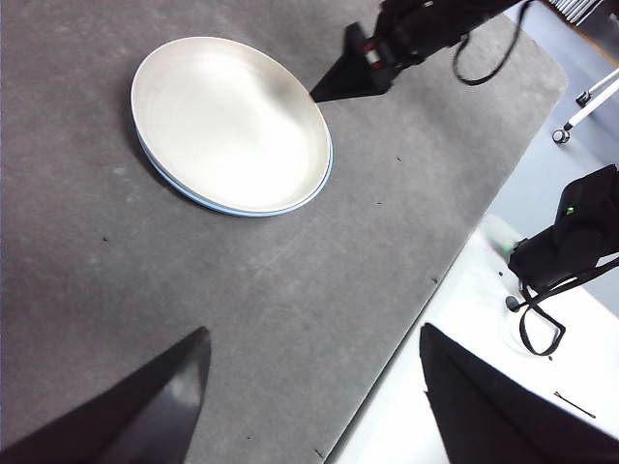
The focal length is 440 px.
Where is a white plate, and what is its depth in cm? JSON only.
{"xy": [233, 130], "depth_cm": 46.8}
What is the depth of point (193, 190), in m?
0.395
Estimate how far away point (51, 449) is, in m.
0.069
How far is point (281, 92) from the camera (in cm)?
51.8
